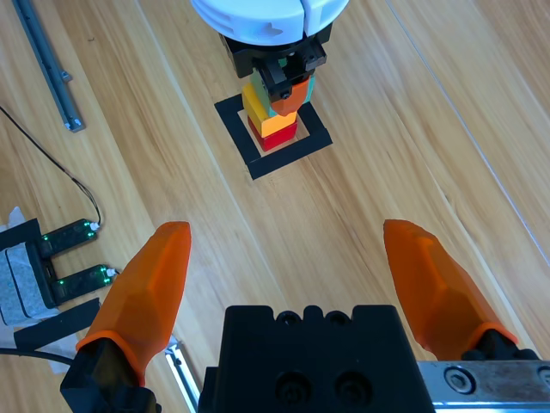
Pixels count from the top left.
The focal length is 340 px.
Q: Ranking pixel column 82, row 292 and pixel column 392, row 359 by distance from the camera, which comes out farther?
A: Pixel column 82, row 292 is further away.
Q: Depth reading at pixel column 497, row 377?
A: Its depth is about 7.3 centimetres.
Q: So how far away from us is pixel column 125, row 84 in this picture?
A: Its depth is about 38.9 centimetres.
